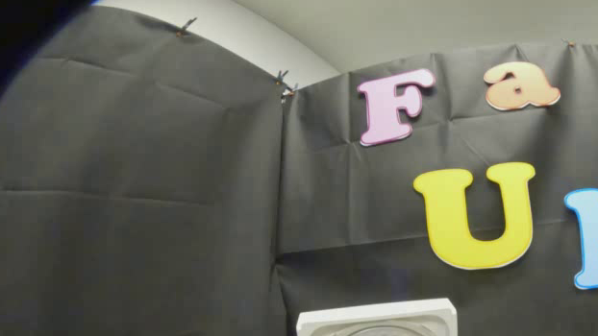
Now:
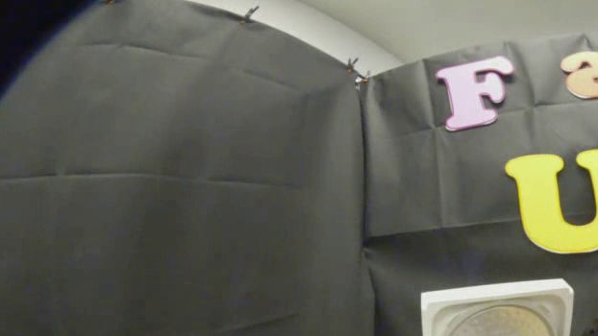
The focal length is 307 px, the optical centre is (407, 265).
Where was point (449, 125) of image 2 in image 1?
[364, 140]
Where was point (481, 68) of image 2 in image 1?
[402, 81]
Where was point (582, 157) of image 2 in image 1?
[492, 171]
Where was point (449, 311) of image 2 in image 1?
[326, 331]
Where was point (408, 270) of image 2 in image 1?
[317, 286]
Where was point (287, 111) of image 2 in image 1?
[207, 126]
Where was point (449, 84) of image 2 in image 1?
[369, 97]
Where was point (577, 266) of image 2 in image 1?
[487, 281]
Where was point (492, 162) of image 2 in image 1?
[403, 178]
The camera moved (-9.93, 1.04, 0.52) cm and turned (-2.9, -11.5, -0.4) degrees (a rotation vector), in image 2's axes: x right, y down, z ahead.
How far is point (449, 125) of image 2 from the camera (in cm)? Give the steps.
Match in image 1: (364, 140)
Lens distortion: too large to triangulate
Estimated depth ≈ 94.8 cm
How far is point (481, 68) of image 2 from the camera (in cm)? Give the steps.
Match in image 1: (402, 81)
Lens distortion: too large to triangulate
Estimated depth ≈ 87.8 cm
